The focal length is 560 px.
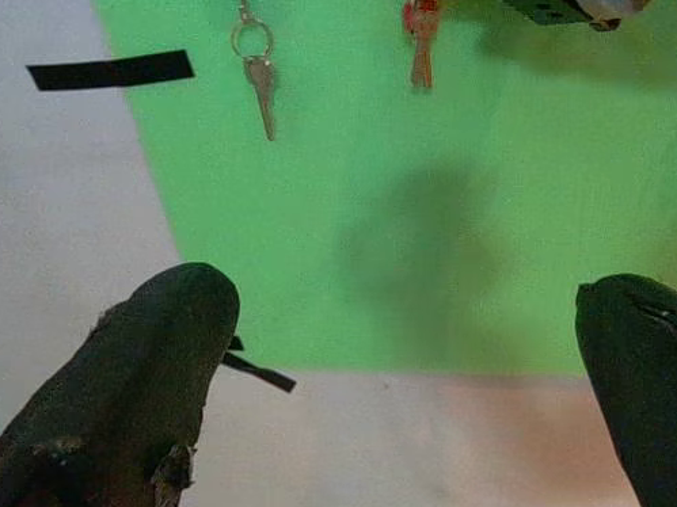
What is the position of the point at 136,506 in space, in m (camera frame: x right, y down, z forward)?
(-0.024, 0.030, 0.067)

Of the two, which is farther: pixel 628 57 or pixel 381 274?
pixel 381 274

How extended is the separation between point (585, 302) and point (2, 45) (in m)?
0.38

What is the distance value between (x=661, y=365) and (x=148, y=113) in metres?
0.34

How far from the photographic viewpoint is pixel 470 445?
47.4 centimetres

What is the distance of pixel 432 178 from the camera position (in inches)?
13.62

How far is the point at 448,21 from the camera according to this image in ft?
0.97

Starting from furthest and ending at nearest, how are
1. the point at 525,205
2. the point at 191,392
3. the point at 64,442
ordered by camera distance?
1. the point at 525,205
2. the point at 191,392
3. the point at 64,442

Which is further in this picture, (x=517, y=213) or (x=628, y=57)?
(x=517, y=213)

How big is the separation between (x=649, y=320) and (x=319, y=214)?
30.1 cm

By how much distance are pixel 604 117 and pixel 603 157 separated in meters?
0.03

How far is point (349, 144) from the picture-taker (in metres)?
0.34

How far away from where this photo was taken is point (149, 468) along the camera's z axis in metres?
0.07

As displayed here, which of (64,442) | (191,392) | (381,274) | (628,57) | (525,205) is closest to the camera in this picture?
(64,442)

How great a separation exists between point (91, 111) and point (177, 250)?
0.362 ft

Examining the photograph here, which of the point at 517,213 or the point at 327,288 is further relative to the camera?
the point at 327,288

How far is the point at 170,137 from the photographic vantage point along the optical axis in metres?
0.36

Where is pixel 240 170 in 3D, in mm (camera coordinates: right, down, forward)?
(-63, -54, 364)

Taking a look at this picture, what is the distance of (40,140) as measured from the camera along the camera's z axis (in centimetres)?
37.8

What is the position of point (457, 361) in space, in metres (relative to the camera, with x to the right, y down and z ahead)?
(0.092, 0.084, 0.425)

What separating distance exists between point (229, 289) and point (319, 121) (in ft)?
0.82

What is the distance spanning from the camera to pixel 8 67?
1.157 feet

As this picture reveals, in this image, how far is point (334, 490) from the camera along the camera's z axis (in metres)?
0.54
